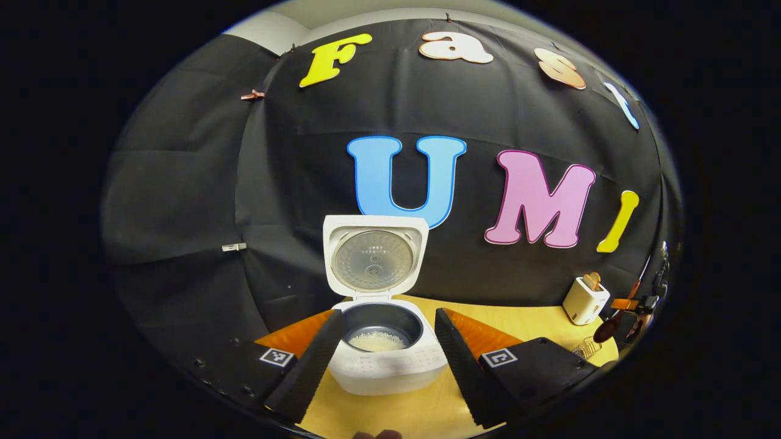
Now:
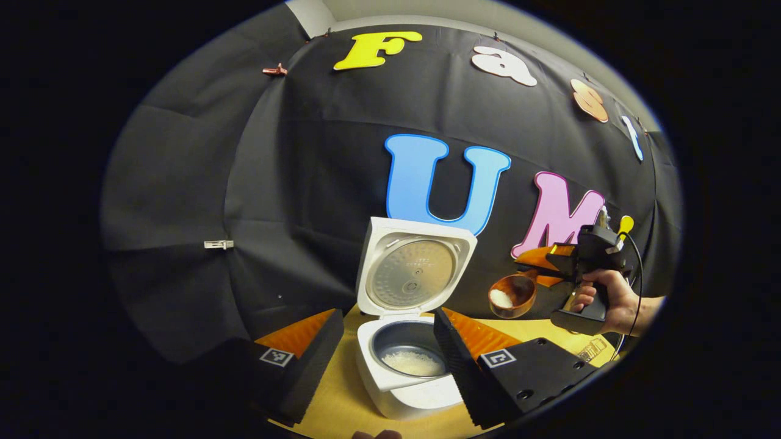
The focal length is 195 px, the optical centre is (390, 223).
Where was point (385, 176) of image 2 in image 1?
[353, 177]
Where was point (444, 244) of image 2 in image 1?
[393, 233]
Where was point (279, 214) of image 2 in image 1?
[279, 217]
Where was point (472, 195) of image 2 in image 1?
[431, 183]
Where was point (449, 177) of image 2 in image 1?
[406, 169]
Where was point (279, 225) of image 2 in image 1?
[281, 226]
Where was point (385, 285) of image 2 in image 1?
[349, 270]
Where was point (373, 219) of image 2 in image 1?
[327, 217]
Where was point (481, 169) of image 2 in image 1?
[435, 157]
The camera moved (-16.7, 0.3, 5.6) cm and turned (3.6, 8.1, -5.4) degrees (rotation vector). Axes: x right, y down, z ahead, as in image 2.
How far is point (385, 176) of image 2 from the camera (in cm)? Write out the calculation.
Same point in image 1: (353, 177)
Lens distortion: too large to triangulate
Estimated depth ≈ 50.5 cm
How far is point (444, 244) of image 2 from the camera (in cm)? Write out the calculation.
Same point in image 1: (393, 233)
Lens distortion: small
With the camera's turn undone = (393, 233) rotated by (-3.6, -8.1, 5.4) degrees = (364, 244)
Disparity in x = 364 - 444 = -80 px
Pixels from centre = 364 - 390 = -26 px
Depth = (focal length · move right - pixels from centre · move ahead) / disparity = (195 · (-16.7) - (-26) · 5.6) / (-80) = (-3256.5 - (-145.6)) / (-80) = -3110.9 / (-80) = 38.9 cm
